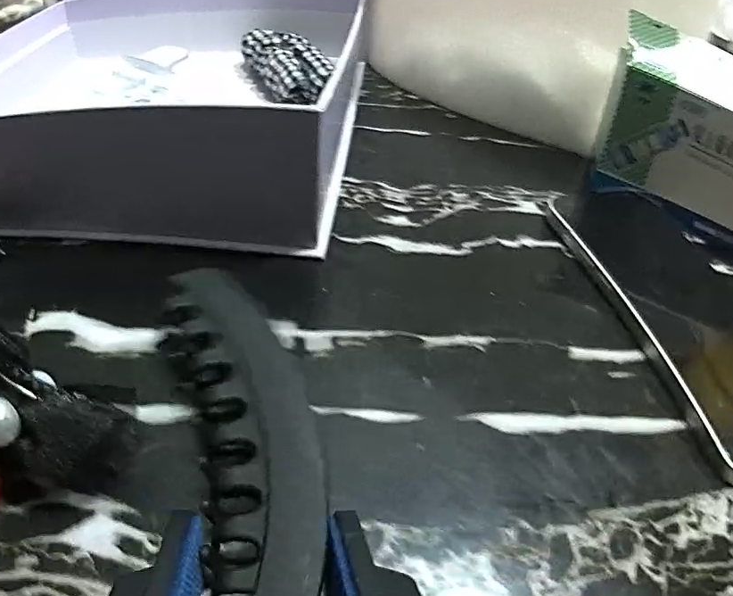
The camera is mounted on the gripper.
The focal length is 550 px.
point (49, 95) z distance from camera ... 307 millimeters
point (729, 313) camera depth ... 202 millimeters
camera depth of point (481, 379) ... 166 millimeters
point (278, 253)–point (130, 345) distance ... 64 millimeters
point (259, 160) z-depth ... 174 millimeters
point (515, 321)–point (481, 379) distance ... 32 millimeters
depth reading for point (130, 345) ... 162 millimeters
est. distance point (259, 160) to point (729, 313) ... 200 millimeters
